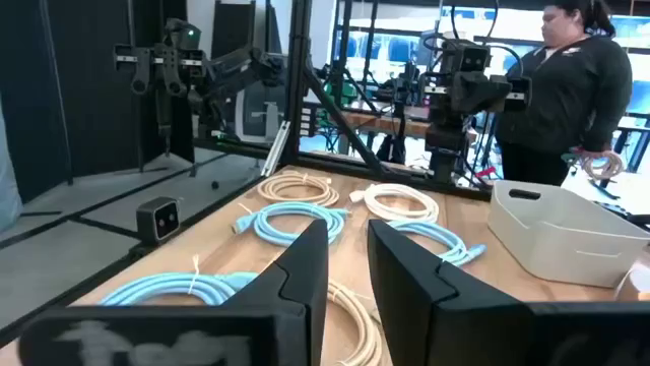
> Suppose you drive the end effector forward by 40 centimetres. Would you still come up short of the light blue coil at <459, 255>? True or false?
false
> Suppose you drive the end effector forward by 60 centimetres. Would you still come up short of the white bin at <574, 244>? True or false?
false
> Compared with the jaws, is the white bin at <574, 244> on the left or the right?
right
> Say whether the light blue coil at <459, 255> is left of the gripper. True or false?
false
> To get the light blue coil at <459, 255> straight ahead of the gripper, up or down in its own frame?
down
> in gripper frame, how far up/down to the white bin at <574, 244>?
down 16.3 centimetres
